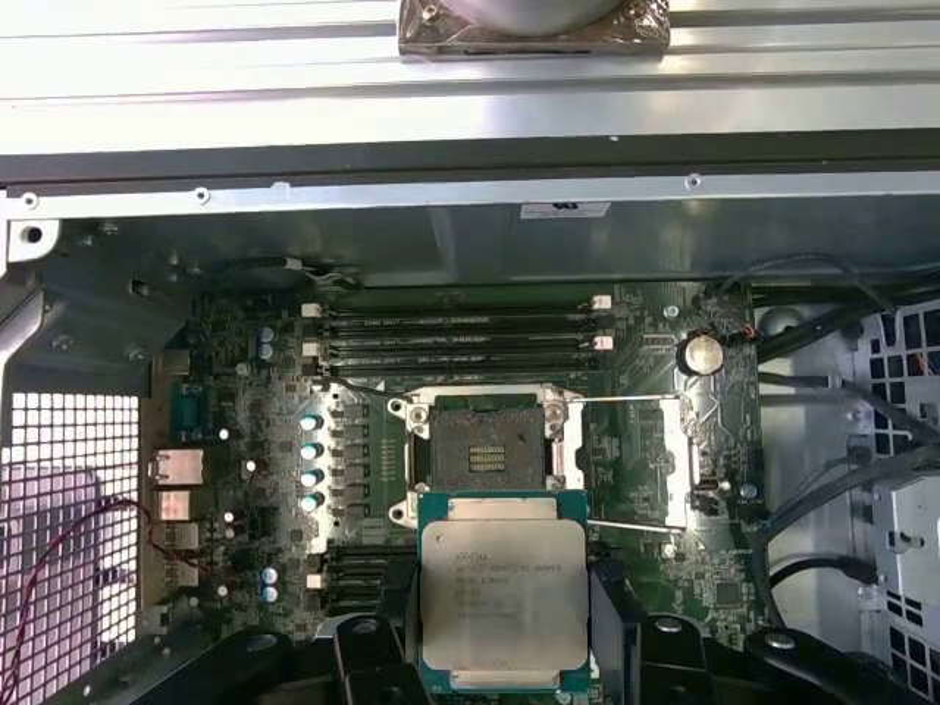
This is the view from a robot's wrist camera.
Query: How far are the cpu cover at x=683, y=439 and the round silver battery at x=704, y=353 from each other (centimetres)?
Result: 4.6
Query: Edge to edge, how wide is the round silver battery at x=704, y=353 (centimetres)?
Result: 2.2
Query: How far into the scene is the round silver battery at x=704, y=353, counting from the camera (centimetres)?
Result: 30.0
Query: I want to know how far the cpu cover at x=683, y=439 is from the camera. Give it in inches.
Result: 11.9
